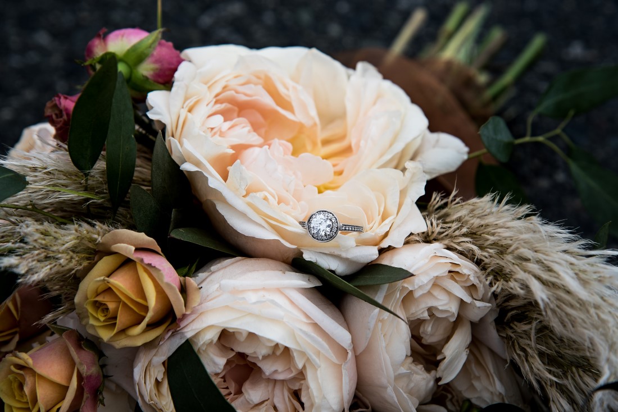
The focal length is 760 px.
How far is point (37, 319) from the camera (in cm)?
24.7
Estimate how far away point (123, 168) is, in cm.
23.4
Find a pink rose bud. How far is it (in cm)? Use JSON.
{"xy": [138, 56], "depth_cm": 25.0}
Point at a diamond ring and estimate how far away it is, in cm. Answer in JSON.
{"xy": [326, 226], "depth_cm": 22.1}
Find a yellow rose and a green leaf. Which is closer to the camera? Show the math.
Yellow rose: at (131, 291), depth ≈ 21.1 cm
Green leaf: at (119, 145), depth ≈ 23.5 cm
Comparison: 21.1 < 23.5
Closer to the camera: yellow rose
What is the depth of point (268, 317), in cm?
21.1
